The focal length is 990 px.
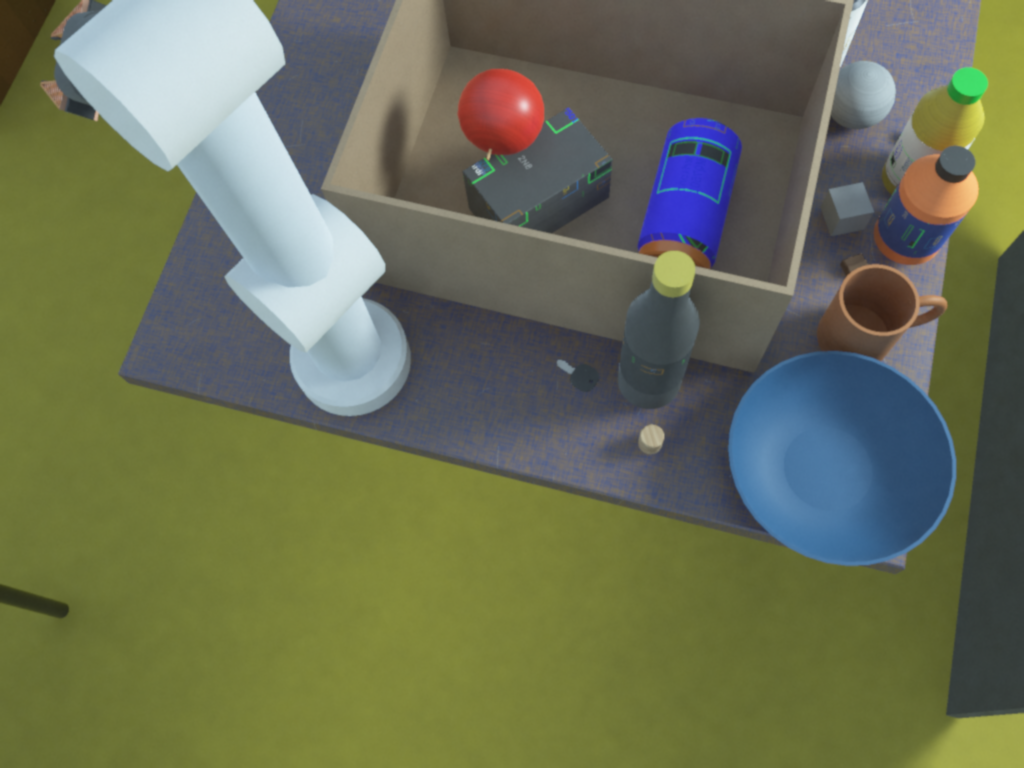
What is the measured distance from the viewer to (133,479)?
1808mm

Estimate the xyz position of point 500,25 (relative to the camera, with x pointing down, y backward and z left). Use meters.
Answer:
(-0.375, -1.031, 0.012)

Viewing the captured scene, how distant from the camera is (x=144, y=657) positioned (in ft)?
5.560

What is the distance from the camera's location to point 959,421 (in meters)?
1.769

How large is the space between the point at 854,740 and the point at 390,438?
42.35 inches

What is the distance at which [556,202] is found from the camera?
0.948m

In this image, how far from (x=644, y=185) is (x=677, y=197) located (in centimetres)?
9.7

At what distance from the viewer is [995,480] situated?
1.624 m

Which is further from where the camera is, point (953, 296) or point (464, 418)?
point (953, 296)

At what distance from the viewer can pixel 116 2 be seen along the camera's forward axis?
537 millimetres

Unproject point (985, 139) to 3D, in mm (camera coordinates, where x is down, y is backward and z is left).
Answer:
(-489, -1969, -946)

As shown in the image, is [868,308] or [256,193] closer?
[256,193]

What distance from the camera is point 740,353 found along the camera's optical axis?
0.907 metres

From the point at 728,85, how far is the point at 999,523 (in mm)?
939

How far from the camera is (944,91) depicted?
2.890ft

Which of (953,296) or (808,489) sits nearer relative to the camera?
(808,489)

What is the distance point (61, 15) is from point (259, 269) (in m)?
1.841
